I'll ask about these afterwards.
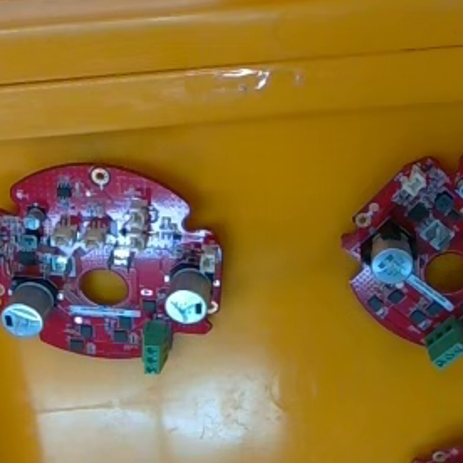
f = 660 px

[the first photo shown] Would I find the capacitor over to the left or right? Left.
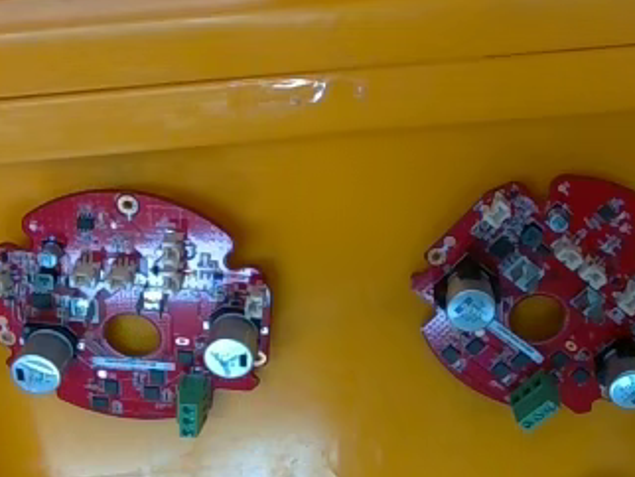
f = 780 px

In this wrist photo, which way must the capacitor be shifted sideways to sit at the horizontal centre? Right.
